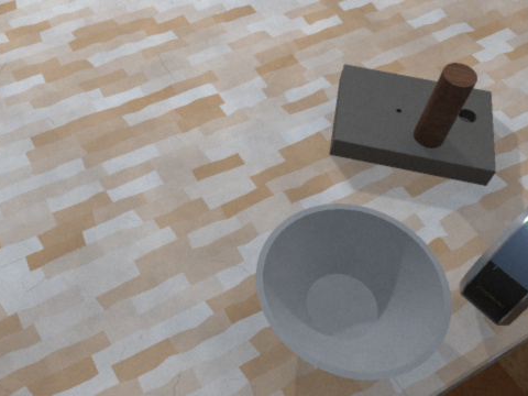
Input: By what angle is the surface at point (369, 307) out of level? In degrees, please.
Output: 0
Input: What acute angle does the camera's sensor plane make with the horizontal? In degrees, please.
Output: 36
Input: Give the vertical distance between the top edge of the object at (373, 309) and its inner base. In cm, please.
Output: 3
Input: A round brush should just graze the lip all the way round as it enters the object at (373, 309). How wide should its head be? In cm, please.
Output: 11
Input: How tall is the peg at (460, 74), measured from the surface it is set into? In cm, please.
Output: 6
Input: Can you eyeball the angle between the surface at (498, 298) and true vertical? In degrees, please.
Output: 8
